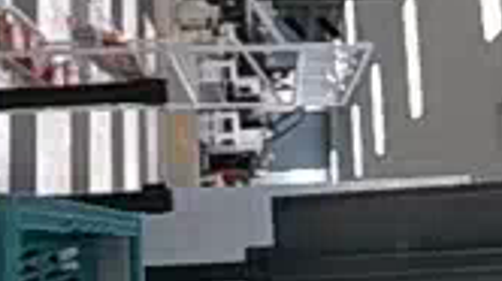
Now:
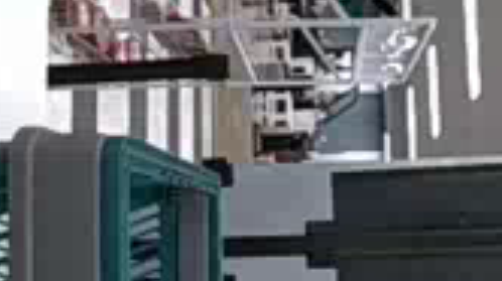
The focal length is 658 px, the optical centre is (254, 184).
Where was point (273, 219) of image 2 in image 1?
[215, 244]
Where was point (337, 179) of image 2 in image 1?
[276, 203]
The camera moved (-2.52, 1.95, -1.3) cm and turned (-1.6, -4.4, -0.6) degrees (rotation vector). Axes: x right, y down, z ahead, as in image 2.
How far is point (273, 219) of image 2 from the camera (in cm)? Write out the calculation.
Same point in image 1: (215, 244)
Lens distortion: small
Corrected for the turn = (215, 244) rotated by (1.6, 4.4, 0.6) degrees = (265, 225)
Shift in x = 265 − 273 = -8 px, too small to triangulate
Estimated depth ≈ 236.4 cm
